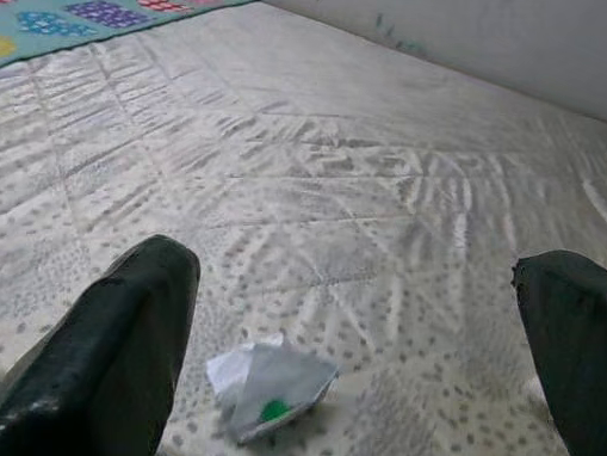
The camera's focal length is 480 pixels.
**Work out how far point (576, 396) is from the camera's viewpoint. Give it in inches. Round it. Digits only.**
3

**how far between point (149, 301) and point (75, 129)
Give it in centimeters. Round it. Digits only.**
59

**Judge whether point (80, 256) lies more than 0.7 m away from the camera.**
nope

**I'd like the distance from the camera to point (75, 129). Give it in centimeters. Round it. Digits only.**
59

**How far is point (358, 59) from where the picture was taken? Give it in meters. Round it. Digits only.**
1.19

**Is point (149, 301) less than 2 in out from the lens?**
nope

